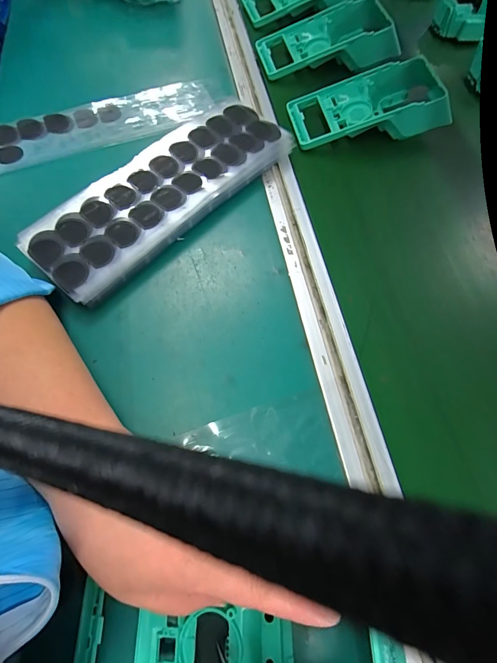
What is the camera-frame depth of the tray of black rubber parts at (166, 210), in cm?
35.5
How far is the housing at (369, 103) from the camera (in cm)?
41.4
